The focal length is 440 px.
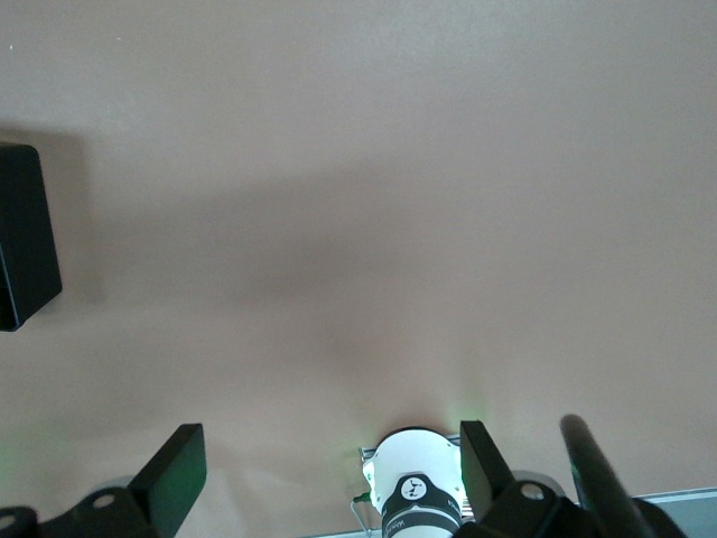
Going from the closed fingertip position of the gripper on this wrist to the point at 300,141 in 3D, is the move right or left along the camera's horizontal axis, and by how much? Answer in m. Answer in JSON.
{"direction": "left", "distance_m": 0.069}

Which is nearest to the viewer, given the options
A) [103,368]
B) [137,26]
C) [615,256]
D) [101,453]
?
[137,26]

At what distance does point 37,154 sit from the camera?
0.586 meters

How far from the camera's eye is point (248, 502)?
0.833m

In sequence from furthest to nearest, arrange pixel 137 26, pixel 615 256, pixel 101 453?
pixel 101 453
pixel 615 256
pixel 137 26

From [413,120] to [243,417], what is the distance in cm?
56.1

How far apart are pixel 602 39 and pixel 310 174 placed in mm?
389

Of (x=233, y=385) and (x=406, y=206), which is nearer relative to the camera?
(x=406, y=206)

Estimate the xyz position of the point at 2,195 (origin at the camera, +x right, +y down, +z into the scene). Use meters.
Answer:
(-0.434, -0.091, 0.520)

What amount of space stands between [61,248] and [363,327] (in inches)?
18.51

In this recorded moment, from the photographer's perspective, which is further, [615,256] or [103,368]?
[103,368]

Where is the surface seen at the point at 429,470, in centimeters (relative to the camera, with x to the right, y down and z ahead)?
(10.7, 31.3, 67.7)

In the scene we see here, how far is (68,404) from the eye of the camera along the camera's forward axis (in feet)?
2.495

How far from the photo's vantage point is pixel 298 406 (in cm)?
73.7

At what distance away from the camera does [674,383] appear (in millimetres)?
683

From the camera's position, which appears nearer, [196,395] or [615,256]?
[615,256]

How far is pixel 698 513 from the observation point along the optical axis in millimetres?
784

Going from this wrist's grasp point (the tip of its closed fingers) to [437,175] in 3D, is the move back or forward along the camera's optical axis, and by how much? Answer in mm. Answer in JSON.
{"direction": "forward", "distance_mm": 415}

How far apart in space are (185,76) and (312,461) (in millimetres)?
651

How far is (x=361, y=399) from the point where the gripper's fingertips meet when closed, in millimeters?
583

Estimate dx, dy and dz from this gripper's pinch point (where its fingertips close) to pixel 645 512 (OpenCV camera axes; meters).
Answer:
(0.073, -0.007, -0.069)

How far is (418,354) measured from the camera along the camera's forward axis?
68.6 cm

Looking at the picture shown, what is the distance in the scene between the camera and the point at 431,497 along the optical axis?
2.059 ft

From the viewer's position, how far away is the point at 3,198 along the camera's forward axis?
0.522 metres

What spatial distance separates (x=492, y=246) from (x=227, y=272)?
388 millimetres

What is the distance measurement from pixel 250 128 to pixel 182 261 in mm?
226

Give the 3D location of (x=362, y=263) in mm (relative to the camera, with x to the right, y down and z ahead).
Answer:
(2, -10, 632)
